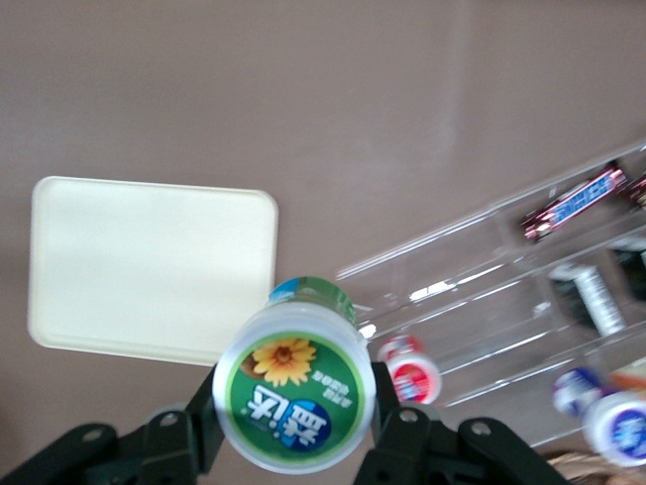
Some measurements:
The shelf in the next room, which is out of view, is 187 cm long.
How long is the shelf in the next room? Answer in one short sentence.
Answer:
The shelf is 187 cm long.
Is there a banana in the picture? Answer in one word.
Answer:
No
Can you tell how far the surface at (114, 126) is from the camera? Measure in cm.
Answer:
58.6 cm
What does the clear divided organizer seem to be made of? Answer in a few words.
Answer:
Transparent plastic
Camera-to-surface at (145, 291) range? Measure in cm.
Answer:
59.5 cm
Camera distance of the surface at (365, 187)? Measure in cm.
Answer:
55.9 cm
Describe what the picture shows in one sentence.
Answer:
A black gripper holds a white container with a green flower label near a blank white rounded rectangle, beside a clear divided organizer with small packaged items on a brownish surface.
farther from camera: the gum at (295, 388) or the point at (526, 282)?
Answer:
the point at (526, 282)
